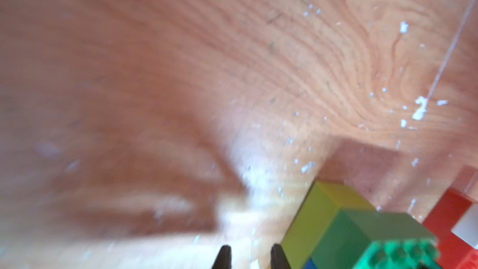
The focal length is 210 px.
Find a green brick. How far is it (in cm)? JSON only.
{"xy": [373, 247], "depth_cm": 8.5}
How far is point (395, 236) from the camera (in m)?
0.094
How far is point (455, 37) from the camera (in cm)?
11.2
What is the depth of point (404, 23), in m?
0.094
